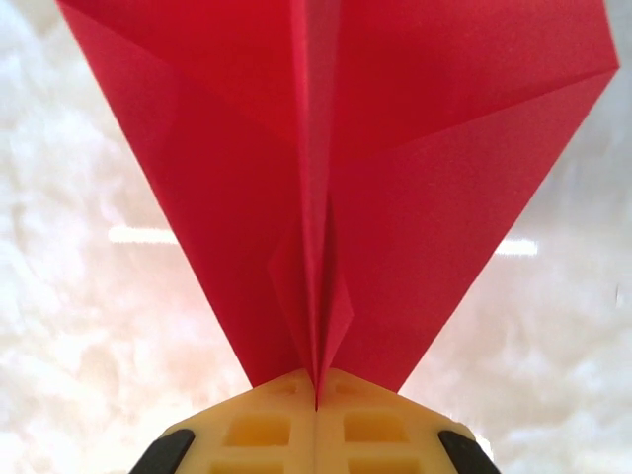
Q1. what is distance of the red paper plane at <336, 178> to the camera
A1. Roughly 14.2 cm.

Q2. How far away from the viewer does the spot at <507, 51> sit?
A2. Estimated at 13.6 cm.

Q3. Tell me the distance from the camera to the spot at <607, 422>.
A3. I'd estimate 14.8 cm.

